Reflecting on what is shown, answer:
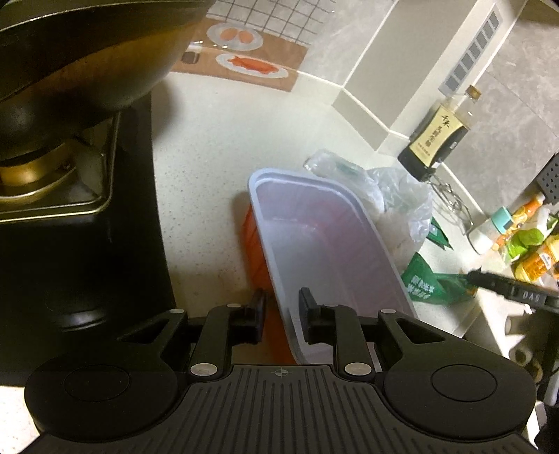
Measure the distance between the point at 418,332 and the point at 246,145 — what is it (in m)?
0.306

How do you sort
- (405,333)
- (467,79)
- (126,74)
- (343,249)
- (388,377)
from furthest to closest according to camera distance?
1. (467,79)
2. (343,249)
3. (126,74)
4. (405,333)
5. (388,377)

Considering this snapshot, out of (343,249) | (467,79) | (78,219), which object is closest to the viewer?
(78,219)

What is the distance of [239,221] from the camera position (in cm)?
24.4

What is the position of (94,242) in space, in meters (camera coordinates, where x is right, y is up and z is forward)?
(-0.137, -0.008, 0.161)

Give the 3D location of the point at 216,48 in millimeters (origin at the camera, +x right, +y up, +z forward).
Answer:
(-120, 354, 405)

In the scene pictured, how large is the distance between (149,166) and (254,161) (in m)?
0.129

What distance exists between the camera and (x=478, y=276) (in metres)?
0.224

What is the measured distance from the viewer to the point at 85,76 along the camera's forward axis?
0.083 metres

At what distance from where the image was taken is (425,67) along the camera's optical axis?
0.399 meters

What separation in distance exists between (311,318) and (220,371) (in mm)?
52

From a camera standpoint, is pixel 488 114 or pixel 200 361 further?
pixel 488 114

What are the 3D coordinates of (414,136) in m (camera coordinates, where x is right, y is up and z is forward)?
(0.317, 0.225, 0.529)

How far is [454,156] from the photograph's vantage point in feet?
1.782

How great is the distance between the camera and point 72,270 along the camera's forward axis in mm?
140

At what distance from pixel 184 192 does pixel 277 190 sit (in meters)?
0.090

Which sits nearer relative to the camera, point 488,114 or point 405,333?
point 405,333

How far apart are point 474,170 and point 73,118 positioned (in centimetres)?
72.5

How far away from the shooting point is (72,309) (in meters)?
0.126

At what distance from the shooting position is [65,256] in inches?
5.62

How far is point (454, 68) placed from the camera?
1.291 feet

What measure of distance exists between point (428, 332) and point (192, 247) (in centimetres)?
17.9

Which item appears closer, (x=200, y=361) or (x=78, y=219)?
(x=200, y=361)
